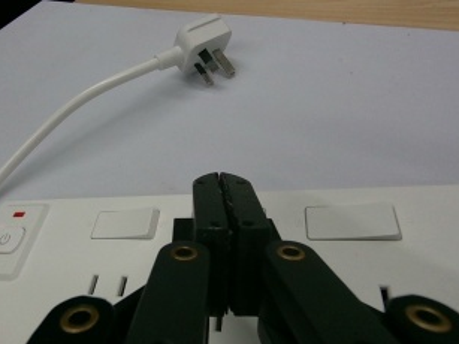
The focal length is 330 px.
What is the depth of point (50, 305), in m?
0.124
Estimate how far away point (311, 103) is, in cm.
19.0
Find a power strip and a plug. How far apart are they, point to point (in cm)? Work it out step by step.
Power strip: at (66, 249), depth ≈ 13.9 cm
Plug: at (204, 36), depth ≈ 20.7 cm
Gap in the image plane ≈ 13.6 cm
Depth gap = 20.7 − 13.9 = 6.8 cm
Total distance = √(gap in the image plane² + depth gap²) = √(13.6² + 6.8²) = 15.2 cm
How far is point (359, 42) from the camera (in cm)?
21.3
